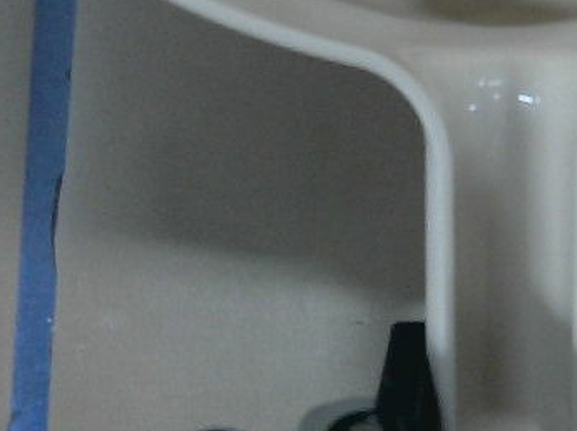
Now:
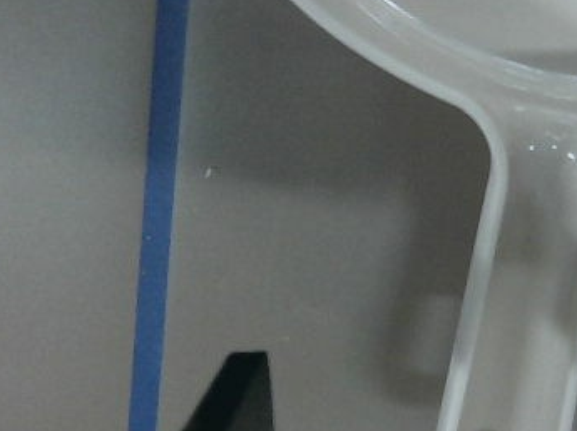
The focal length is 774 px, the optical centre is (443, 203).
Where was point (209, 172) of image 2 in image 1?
out of view
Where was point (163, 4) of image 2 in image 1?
out of view
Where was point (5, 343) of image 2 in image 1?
out of view
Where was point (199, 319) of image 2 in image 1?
out of view
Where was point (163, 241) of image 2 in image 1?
out of view
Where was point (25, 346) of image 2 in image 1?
out of view
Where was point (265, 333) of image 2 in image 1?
out of view
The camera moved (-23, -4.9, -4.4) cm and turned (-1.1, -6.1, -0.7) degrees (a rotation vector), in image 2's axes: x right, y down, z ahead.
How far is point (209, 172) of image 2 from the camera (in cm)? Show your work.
In image 1: out of view, so can't triangulate
Estimated depth ~ 25.3 cm
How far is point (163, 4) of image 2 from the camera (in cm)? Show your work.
In image 1: out of view, so can't triangulate
Estimated depth ~ 24.7 cm
